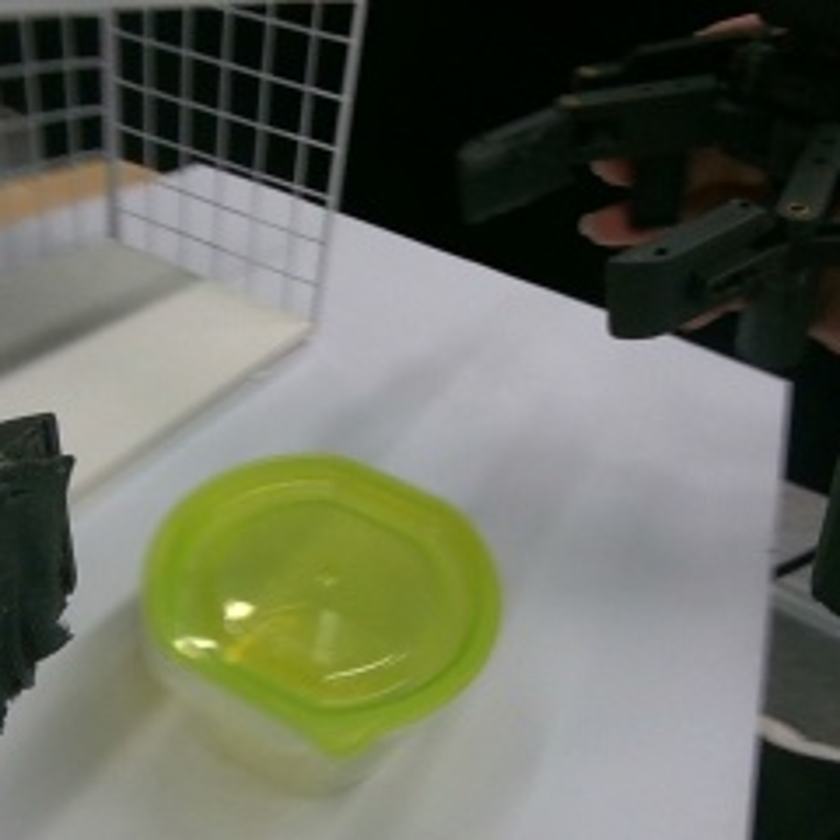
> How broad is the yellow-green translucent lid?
~0.100m.
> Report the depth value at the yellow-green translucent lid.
~0.235m.
